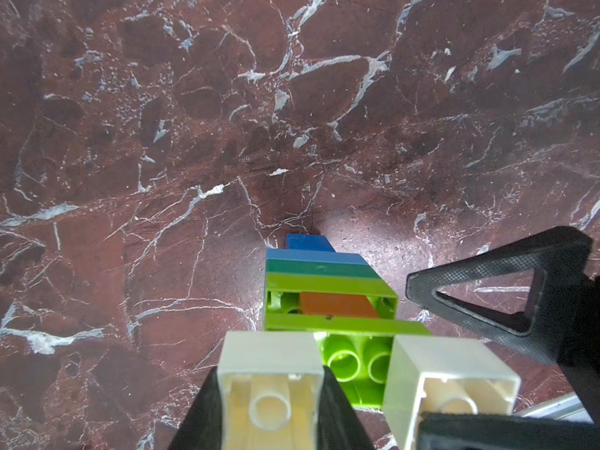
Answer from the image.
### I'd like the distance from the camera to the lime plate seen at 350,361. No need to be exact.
11 centimetres.

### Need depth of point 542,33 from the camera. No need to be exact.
22 centimetres.

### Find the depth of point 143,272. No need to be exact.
22 centimetres.

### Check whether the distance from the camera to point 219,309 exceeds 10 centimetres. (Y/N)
Y.

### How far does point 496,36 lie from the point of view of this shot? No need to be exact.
22 centimetres.

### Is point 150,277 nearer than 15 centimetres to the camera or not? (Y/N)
N.

